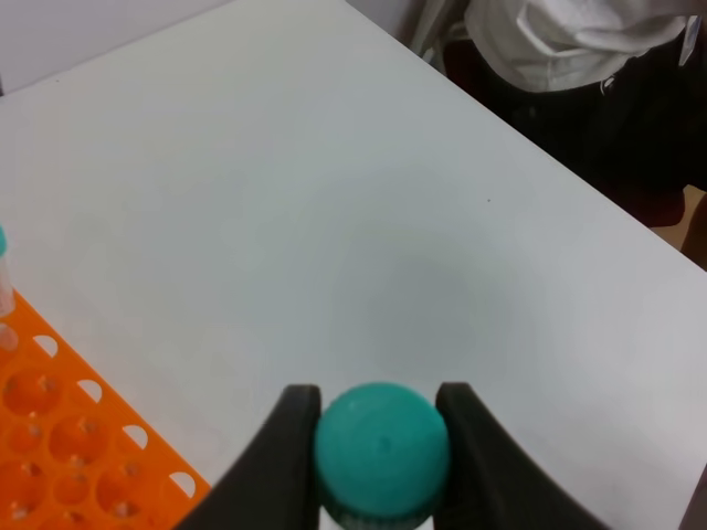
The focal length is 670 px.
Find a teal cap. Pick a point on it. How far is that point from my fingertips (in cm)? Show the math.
Where the fingertips would meet: at (378, 431), depth: about 12.4 cm
Teal cap: at (381, 441), depth: about 9.7 cm
Ahead = object depth - fingertip depth = 9.7 - 12.4 = -2.7 cm
Right of the fingertips: about 0.0 cm
Down from the fingertips: about -0.5 cm
Total distance = sqrt(ahead^2 + right^2 + down^2) = sqrt((-2.7)^2 + 0.0^2 + (-0.5)^2) = 2.7 cm
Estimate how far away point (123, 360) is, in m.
0.390
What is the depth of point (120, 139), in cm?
48.1
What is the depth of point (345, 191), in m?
0.511
